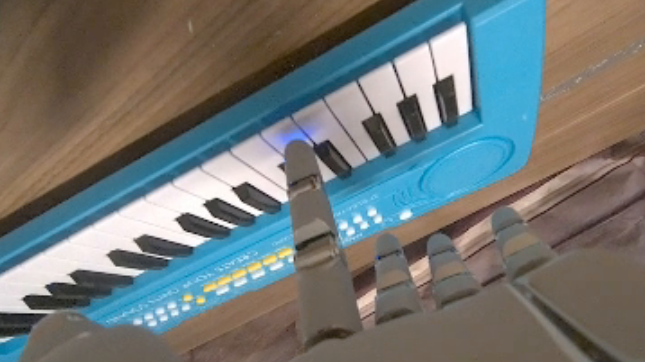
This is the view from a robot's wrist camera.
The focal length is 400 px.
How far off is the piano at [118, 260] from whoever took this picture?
243 mm.
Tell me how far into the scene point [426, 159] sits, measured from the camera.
228 mm.
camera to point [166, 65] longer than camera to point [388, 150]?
No.
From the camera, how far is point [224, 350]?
770 mm.
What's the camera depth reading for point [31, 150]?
196 mm.
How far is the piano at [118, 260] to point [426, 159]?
186 mm.
